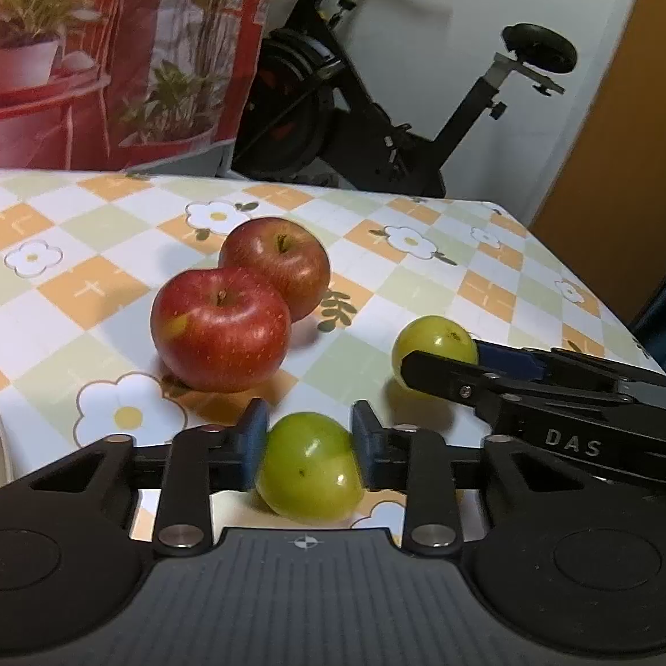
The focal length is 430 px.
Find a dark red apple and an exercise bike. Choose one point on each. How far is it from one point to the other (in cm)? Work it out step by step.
Dark red apple: pixel (221, 322), depth ≈ 18.0 cm
Exercise bike: pixel (291, 124), depth ≈ 124.0 cm
Offset across the image ≈ 57.5 cm
Depth offset = 124.0 - 18.0 = 106.0 cm
Total distance = √(offset across the image² + depth offset²) = √(57.5² + 106.0²) = 120.6 cm
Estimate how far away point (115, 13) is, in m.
0.643
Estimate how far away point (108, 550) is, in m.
0.053
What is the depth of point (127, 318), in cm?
23.5
